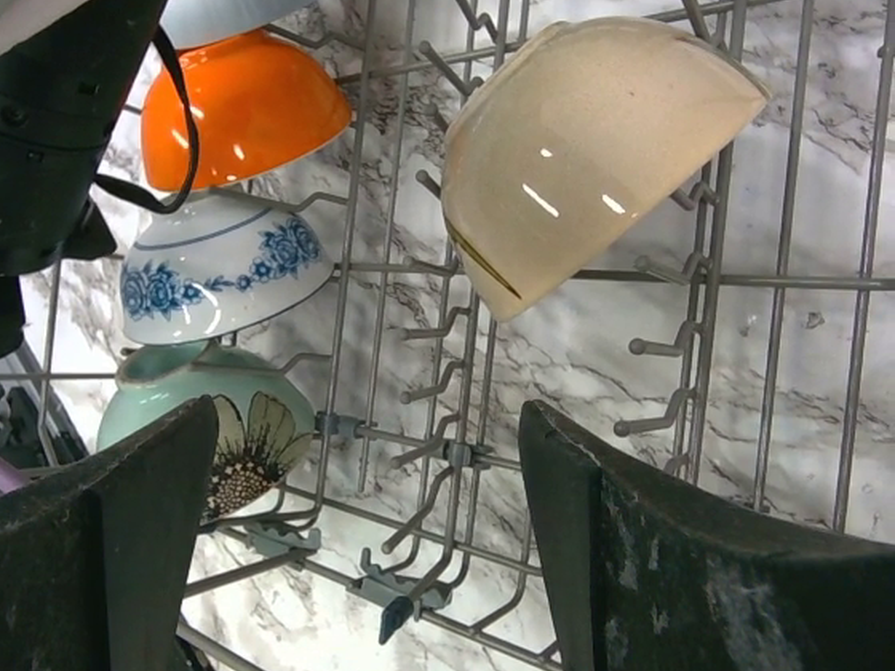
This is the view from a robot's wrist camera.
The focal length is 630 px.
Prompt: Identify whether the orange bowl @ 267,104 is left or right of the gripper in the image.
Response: Left.

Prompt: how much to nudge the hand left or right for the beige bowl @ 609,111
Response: Right by 6.8 cm.

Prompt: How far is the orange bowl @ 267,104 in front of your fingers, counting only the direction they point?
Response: Roughly 19.5 cm.

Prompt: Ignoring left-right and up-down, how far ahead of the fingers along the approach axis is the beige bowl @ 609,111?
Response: Roughly 7.8 cm.

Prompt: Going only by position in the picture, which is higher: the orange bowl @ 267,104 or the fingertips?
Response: The orange bowl @ 267,104.

